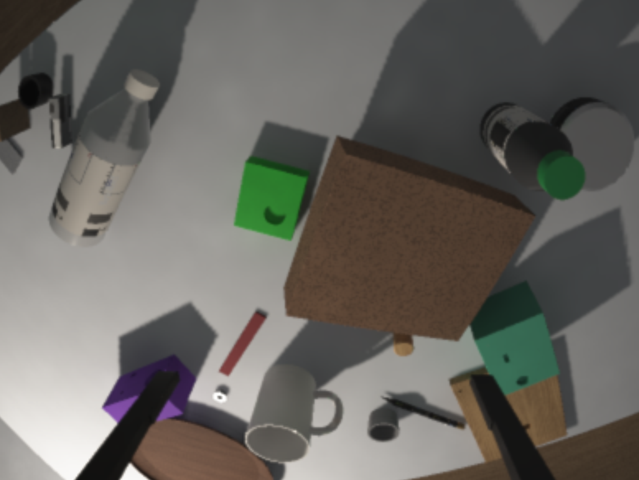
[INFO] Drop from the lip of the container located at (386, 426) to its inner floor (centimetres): 2.2 cm
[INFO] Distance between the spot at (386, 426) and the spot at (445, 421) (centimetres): 8.3 cm
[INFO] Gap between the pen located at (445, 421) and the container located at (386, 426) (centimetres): 1.4 cm
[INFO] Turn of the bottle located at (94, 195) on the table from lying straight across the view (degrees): 53°
